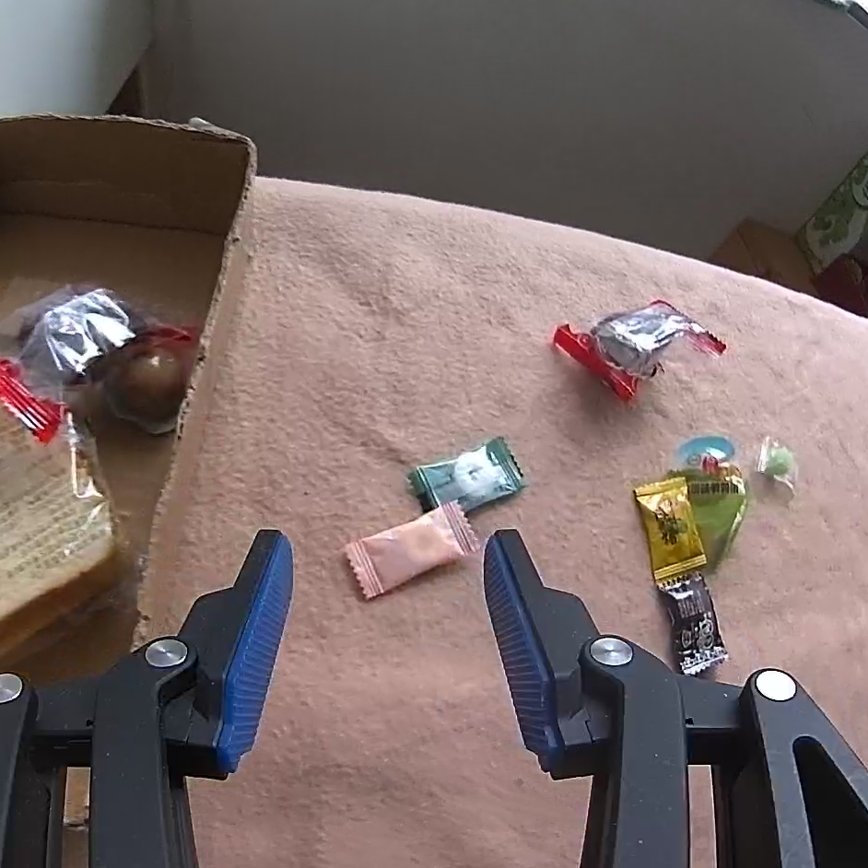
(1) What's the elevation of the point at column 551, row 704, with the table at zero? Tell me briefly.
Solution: Relative to the table, the height of the point at column 551, row 704 is 13.4 centimeters.
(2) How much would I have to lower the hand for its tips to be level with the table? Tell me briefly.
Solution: To bring its tips level with the table, the hand must descend 8.1 centimeters.
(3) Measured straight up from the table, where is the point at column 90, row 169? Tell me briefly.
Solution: Measured up from the table, the point at column 90, row 169 is at 3.5 centimeters.
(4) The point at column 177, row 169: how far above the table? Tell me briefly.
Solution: Relative to the table, the height of the point at column 177, row 169 is 4.1 centimeters.
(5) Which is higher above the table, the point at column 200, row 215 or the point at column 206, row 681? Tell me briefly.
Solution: The one that's higher is the point at column 206, row 681.
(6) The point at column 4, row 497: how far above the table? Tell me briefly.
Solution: The point at column 4, row 497 is 4.1 centimeters above the table.
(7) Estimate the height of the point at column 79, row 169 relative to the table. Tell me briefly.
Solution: The point at column 79, row 169 is 3.4 centimeters above the table.
